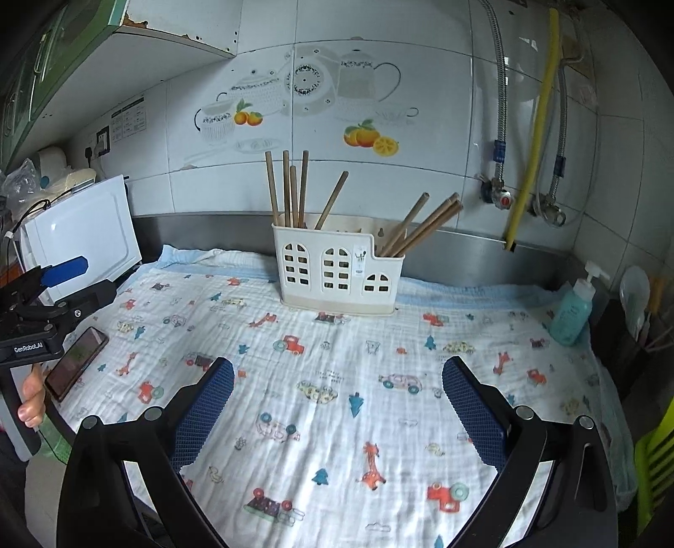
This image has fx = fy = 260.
How far back from the lens is the spot at pixel 474,408? I need it in centimetres.
7.7 centimeters
From where the camera is, is the spot at pixel 162,178 the more distant one compared to the spot at pixel 417,316? (Y/N)
Y
what is distance of the spot at pixel 362,110 to the camera
I need it in centimetres.
38.4 centimeters
Identify whichever of the spot at pixel 501,161 and the spot at pixel 146,166 lies farther from the camera.
The spot at pixel 146,166
Distance, the spot at pixel 146,166 to the spot at pixel 417,316? I need it in centimetres.
73.3 centimeters
What's the distance to the spot at pixel 206,180 from the camera position? I need it in centimetres.
49.8 centimeters
Determine the distance from the spot at pixel 362,110 to the spot at pixel 501,161. I need it in centimetres.
26.3 centimeters
